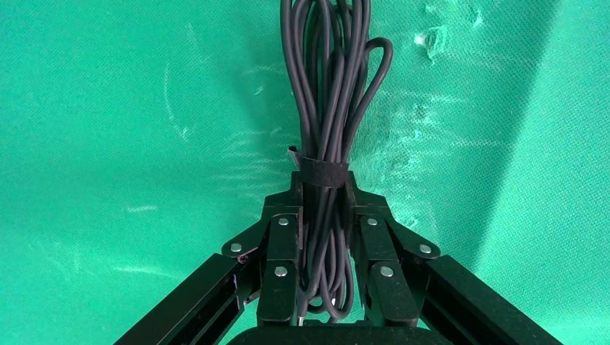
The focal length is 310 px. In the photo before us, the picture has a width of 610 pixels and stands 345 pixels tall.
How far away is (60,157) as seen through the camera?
183 mm

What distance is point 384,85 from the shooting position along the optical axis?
15.6cm

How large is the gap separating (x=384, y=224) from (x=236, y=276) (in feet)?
0.18

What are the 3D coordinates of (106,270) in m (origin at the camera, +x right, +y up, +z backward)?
(-0.126, -0.060, -0.196)

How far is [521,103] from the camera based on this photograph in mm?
152

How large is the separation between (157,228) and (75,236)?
5.5 centimetres

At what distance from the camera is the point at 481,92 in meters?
0.15

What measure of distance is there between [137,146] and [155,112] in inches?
0.91

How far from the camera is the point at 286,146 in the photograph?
16.8 centimetres

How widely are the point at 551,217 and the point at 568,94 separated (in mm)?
62

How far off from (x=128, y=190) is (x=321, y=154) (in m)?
0.12

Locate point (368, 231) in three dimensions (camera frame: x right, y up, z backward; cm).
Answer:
(2.3, -2.0, -11.2)

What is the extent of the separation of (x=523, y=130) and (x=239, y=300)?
0.504 ft

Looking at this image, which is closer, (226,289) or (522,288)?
(226,289)

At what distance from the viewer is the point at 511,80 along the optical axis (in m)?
0.15

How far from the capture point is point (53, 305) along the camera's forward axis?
206 millimetres

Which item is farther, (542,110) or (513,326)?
(542,110)

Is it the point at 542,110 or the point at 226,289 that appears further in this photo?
the point at 542,110

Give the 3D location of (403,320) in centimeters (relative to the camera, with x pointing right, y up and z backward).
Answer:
(2.4, -3.6, -7.7)

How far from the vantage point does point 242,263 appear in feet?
0.34

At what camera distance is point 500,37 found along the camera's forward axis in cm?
14.6
